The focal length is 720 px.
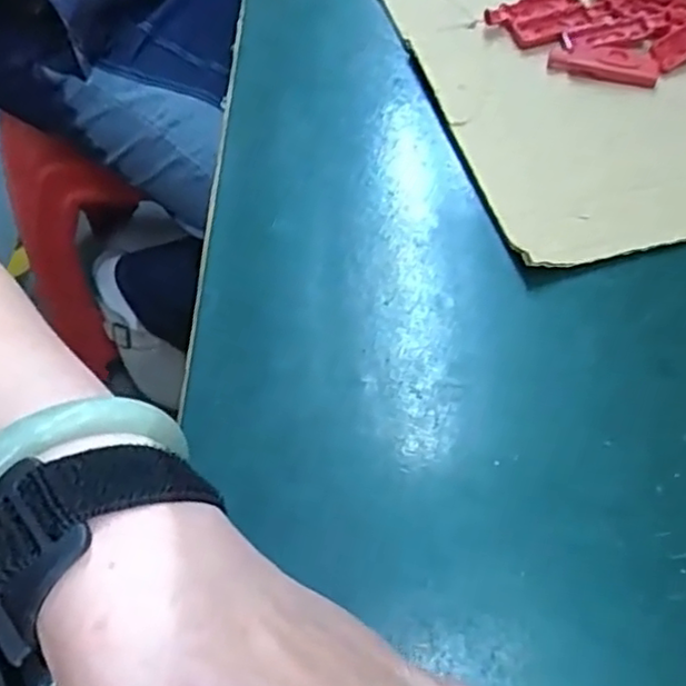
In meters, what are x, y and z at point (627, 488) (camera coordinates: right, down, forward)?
(0.106, 0.054, 0.263)

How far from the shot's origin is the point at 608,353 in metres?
0.29

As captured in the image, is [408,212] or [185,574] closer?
[185,574]

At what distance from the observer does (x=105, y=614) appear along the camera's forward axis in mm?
163

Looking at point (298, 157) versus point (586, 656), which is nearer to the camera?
point (586, 656)

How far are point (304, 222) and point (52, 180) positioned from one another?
571 mm

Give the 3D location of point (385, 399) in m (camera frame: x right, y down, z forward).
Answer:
(0.017, 0.023, 0.288)

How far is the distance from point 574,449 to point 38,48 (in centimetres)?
59.3

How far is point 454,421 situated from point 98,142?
0.52 meters

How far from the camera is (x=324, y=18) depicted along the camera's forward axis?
428 mm

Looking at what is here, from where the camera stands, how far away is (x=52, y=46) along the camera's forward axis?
63.7 cm

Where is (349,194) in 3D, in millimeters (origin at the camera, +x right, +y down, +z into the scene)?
(3, -72, 349)

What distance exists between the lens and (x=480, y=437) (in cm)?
27.8

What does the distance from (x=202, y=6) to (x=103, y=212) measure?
25.3cm

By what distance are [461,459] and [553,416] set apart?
0.04 meters

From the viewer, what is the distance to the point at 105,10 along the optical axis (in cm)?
64.6

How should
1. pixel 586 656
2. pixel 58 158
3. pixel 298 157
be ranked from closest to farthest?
pixel 586 656, pixel 298 157, pixel 58 158

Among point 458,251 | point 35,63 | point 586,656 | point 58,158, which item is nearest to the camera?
point 586,656

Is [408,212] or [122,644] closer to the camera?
[122,644]

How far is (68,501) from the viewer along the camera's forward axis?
6.77 inches

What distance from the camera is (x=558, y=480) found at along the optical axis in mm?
267

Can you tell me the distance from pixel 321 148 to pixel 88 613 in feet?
0.87

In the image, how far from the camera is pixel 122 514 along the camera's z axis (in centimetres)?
17.7
